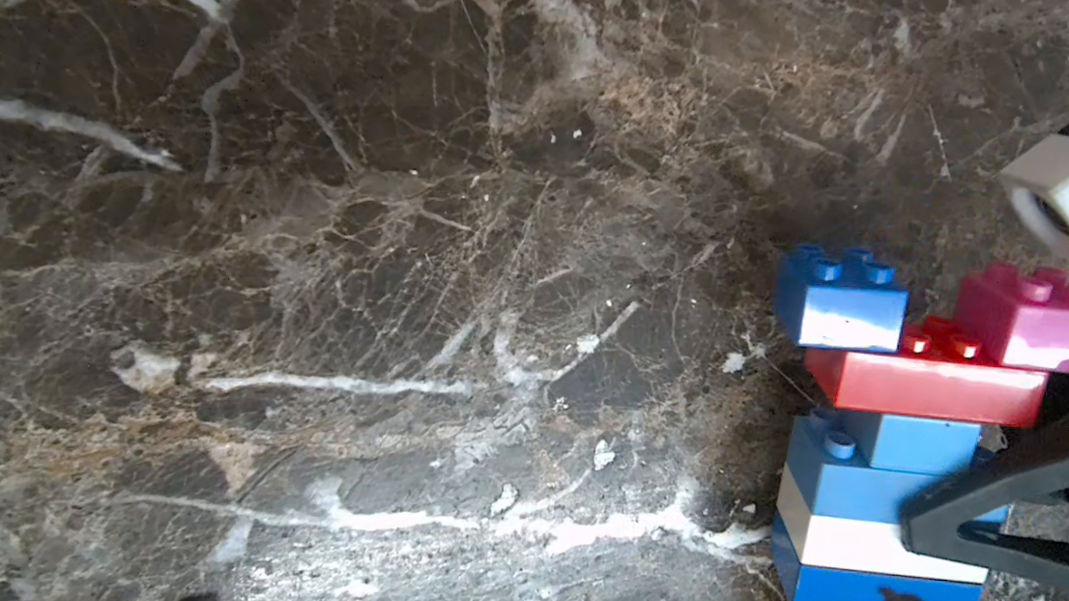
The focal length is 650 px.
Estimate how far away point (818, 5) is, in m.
0.258
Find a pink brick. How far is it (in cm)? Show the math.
Position in the image: (1041, 322)
Edges: (1029, 368), (1043, 270)
Span in the image = sqrt((1043 - 1029)^2 + (368 - 270)^2) = 99 px
Actual span: about 2.9 cm
Distance = focal length * actual span / span in the image = 650 * 2.9 / 99 = 19.0 cm
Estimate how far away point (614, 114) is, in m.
0.232
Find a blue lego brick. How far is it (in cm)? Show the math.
Position in the image: (841, 305)
Edges: (836, 348), (846, 251)
Span in the image = sqrt((846 - 836)^2 + (348 - 251)^2) = 98 px
Actual span: about 3.0 cm
Distance = focal length * actual span / span in the image = 650 * 3.0 / 98 = 19.9 cm
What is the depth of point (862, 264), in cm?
20.8
